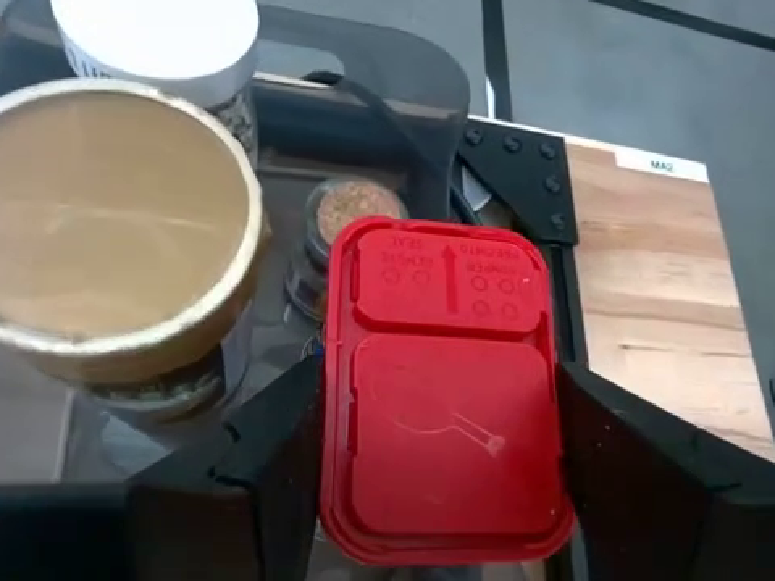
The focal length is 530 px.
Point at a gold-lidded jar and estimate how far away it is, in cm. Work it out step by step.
Location: (87, 218)
Endpoints: (32, 361), (182, 101)
Size in pixels = sqrt((182 - 32)**2 + (361 - 101)**2) = 300 px
Physical size ~ 5.8 cm
Distance = focal length * physical size / size in pixels = 530 * 5.8 / 300 = 10.2 cm
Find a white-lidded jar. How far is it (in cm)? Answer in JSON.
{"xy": [176, 45], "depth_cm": 12.1}
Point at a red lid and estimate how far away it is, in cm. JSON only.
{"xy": [443, 493], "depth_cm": 9.0}
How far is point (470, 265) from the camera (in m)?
0.106
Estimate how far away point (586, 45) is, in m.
1.761
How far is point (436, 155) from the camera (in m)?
0.214
